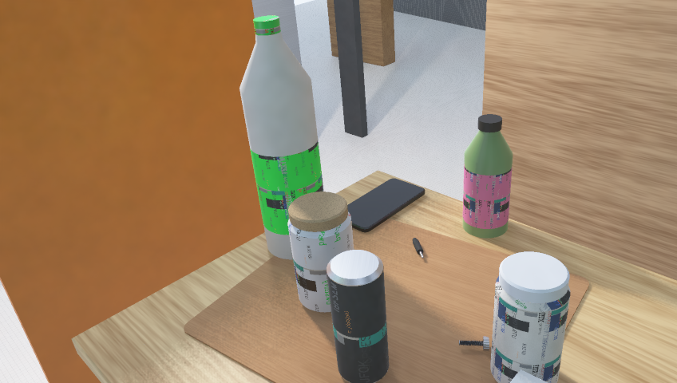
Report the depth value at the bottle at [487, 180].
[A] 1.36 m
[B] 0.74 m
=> B
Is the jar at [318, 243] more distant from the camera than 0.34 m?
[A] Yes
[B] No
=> A
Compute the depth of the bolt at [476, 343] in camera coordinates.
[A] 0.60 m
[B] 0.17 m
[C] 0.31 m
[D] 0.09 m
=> A
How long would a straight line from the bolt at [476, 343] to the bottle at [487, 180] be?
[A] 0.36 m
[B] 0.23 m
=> B
